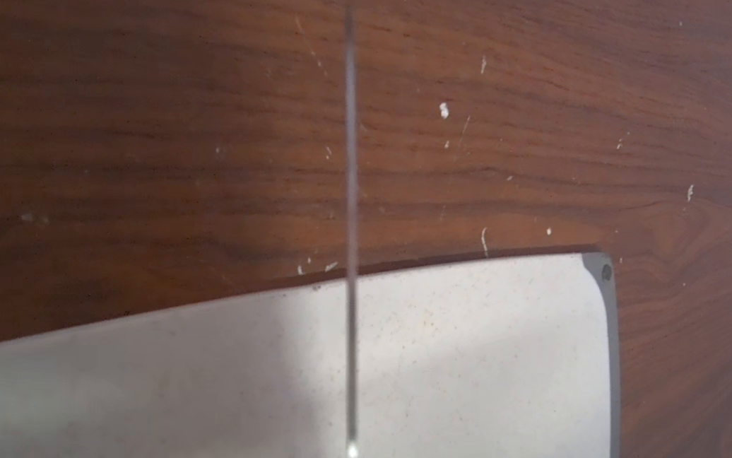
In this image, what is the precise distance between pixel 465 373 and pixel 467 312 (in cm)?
2.2

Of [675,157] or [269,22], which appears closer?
[269,22]

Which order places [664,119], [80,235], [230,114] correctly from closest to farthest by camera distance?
[80,235], [230,114], [664,119]

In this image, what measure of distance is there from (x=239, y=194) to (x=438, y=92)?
8.2 cm

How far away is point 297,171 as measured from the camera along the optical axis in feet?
0.46

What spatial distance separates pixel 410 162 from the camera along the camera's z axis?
165 millimetres

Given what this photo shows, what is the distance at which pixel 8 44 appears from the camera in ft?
0.33

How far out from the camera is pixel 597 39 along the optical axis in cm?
23.9

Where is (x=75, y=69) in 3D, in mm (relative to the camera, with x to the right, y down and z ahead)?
(-63, -32, 106)

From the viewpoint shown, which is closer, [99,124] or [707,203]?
[99,124]

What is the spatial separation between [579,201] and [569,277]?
1.34 inches

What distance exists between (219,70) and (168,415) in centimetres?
8.3

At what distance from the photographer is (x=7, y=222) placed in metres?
0.10

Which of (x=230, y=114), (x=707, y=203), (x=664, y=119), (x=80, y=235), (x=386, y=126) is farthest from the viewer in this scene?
(x=707, y=203)

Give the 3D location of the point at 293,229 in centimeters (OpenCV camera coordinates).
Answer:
(-2.1, 0.1, 13.8)

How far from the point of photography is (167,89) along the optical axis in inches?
4.64

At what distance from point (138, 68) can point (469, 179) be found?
0.381 feet

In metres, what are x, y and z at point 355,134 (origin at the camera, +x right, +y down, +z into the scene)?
(-0.004, -0.026, 0.151)

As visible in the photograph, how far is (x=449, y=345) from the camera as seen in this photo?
0.17 meters

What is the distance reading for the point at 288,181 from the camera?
137 mm

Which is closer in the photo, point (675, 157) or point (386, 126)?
point (386, 126)

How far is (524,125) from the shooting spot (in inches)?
8.04
